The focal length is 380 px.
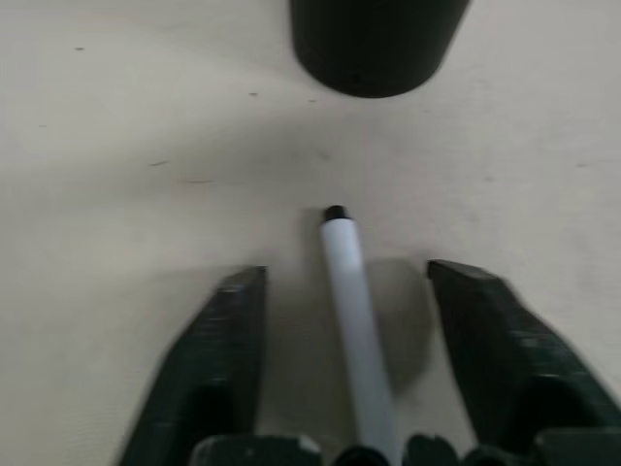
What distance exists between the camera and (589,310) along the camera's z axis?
4.22 inches

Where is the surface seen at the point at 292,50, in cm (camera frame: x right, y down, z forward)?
(-0.7, -7.1, 14.5)

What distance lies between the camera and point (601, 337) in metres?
0.105

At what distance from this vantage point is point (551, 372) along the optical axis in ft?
0.204

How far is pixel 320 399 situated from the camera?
0.314 ft

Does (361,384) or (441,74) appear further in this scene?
(441,74)

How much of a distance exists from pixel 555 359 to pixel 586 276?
0.062m

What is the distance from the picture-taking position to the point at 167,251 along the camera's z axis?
0.362 feet

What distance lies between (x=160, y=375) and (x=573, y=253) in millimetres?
117

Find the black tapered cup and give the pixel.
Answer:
(374, 44)

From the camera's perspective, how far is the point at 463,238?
0.115 m

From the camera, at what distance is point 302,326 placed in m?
0.104

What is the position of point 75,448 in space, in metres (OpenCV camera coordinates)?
(-0.056, 0.050, 0.090)

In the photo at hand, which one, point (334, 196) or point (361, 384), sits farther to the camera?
point (334, 196)

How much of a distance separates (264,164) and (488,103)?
8.3 cm

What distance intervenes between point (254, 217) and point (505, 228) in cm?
7.6

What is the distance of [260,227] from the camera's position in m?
0.115
